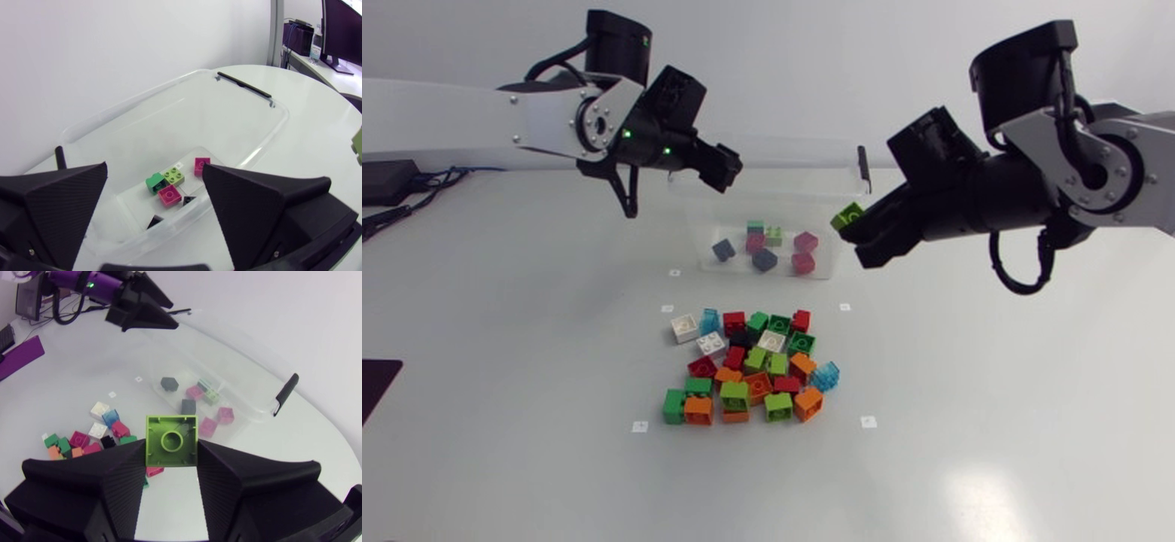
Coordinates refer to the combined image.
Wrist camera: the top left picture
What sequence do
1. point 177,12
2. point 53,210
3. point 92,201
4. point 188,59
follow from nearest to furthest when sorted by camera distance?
point 53,210
point 92,201
point 177,12
point 188,59

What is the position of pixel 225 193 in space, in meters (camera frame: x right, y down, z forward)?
(0.024, 0.030, 0.083)

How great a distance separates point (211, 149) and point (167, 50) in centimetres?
37.4

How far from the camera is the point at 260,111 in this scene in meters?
0.24

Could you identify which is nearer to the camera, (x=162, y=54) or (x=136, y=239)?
(x=136, y=239)

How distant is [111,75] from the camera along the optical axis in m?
0.44

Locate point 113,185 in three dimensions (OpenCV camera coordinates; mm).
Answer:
(-124, 96, 291)

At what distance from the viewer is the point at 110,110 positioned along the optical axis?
9.02 inches

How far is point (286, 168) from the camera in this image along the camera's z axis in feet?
1.10

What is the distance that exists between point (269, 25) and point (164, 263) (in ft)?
5.07

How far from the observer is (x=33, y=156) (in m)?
0.36

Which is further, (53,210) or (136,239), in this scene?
(136,239)

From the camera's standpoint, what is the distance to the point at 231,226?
74 mm

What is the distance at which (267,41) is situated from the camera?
44.15 inches

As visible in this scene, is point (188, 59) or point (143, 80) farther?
point (188, 59)

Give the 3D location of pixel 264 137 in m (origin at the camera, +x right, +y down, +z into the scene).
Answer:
(0.093, 0.004, 0.172)

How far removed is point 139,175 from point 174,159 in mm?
84

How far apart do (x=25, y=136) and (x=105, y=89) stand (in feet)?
0.90

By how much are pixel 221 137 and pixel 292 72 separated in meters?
0.70

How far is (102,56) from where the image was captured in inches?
15.32

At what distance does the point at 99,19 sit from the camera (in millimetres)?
326

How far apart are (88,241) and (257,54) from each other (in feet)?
4.42

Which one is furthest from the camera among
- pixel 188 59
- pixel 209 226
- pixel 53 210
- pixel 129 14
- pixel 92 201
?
pixel 188 59
